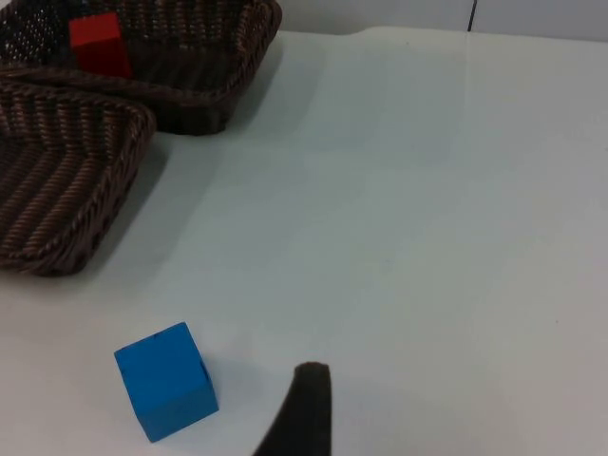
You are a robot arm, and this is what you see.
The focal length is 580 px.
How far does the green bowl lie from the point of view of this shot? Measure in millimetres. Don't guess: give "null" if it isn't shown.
null

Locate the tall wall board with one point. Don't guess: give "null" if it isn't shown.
null

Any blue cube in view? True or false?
True

